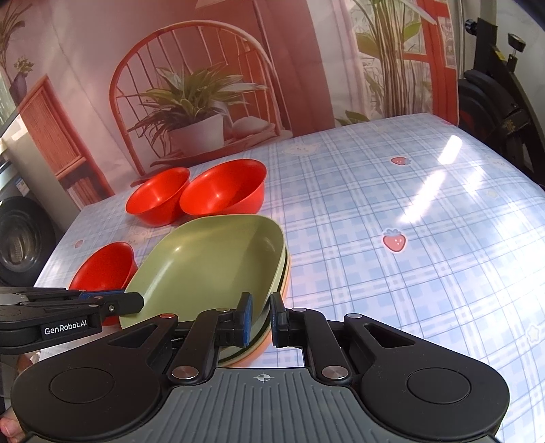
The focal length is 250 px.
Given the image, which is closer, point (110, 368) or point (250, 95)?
point (110, 368)

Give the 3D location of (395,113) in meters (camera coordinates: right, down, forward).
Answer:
(0.373, -0.341, 0.569)

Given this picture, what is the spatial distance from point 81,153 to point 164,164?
0.941 ft

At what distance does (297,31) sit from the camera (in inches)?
17.10

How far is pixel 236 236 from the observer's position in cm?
23.5

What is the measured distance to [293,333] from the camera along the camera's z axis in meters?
0.092

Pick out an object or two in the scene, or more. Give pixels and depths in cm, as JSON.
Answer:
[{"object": "checked blue tablecloth", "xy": [408, 204], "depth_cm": 27.6}]

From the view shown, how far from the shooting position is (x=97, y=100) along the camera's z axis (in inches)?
19.99

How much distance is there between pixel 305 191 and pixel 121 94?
1.777 ft

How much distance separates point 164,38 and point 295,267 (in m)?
0.577

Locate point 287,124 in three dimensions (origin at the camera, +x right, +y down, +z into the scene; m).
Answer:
(0.071, -0.294, 0.618)

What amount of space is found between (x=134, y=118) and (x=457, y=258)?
728 mm

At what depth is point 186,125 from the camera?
23.39 inches

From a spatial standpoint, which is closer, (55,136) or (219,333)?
(219,333)

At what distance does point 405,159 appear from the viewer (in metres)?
0.342

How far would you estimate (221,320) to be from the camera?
92 millimetres

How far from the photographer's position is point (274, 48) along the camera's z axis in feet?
1.527

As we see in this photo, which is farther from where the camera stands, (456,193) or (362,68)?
(362,68)
